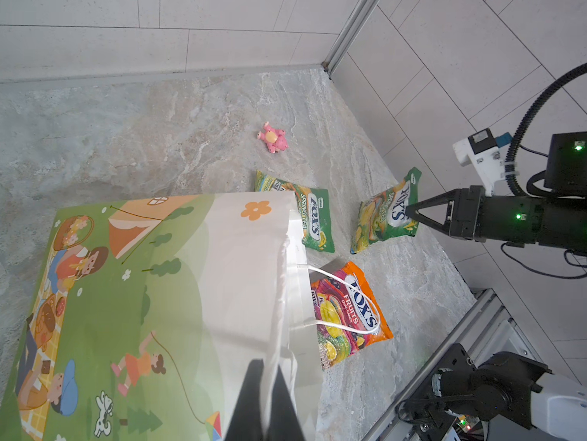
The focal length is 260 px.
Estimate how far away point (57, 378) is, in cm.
18.6
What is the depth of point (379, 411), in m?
0.420
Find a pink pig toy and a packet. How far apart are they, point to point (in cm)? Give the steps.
Pink pig toy: pixel (273, 135), depth: about 53.9 cm
Packet: pixel (385, 223), depth: about 47.4 cm
Offset across the image: about 26.2 cm
Depth offset = 53.9 - 47.4 = 6.5 cm
Distance = sqrt(offset across the image^2 + depth offset^2) = sqrt(26.2^2 + 6.5^2) = 27.0 cm
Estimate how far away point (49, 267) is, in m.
0.242
